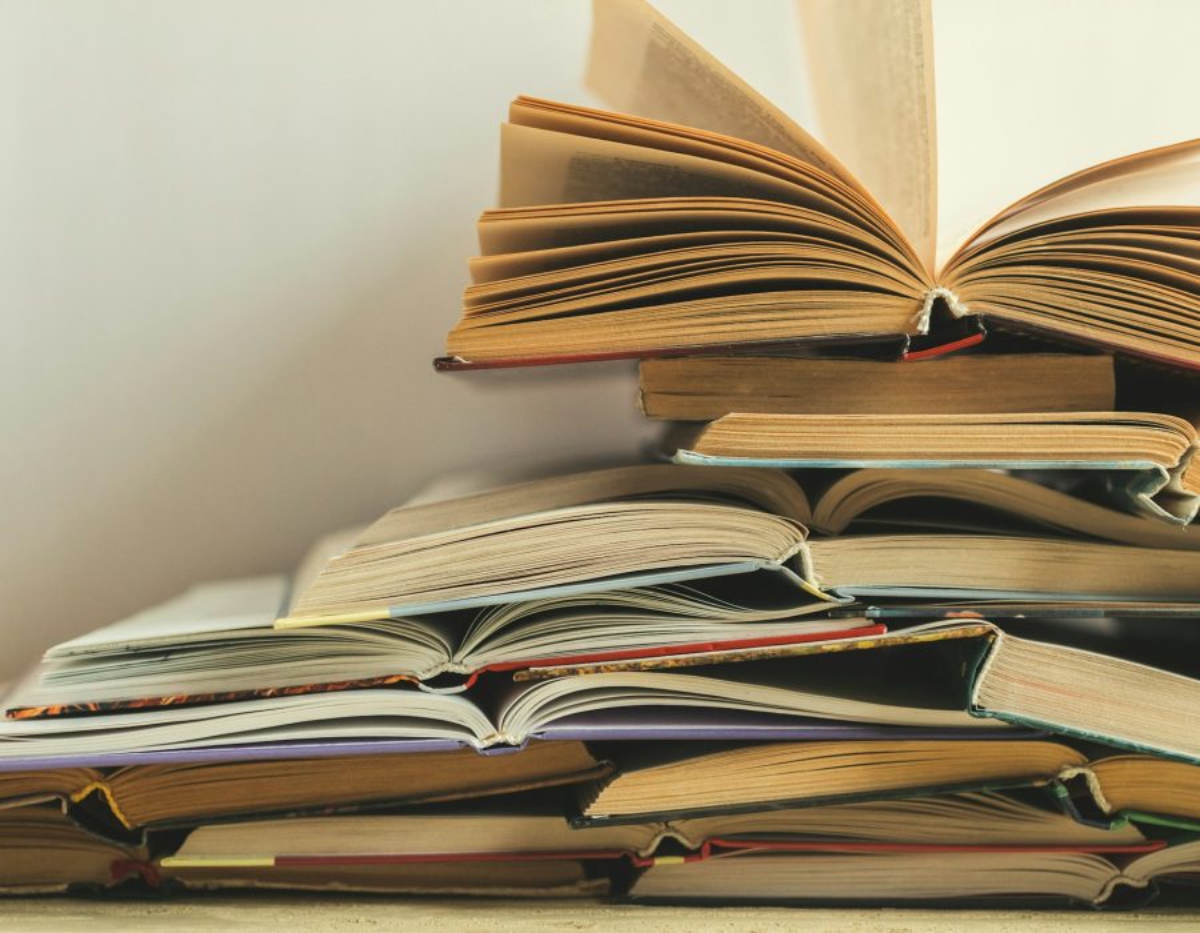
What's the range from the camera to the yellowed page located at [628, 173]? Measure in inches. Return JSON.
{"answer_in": 17.3}
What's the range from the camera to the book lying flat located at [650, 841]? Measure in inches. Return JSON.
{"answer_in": 17.0}
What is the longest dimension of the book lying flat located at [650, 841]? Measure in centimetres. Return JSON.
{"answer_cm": 27.6}
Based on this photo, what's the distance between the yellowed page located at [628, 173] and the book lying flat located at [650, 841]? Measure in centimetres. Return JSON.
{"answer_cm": 18.7}
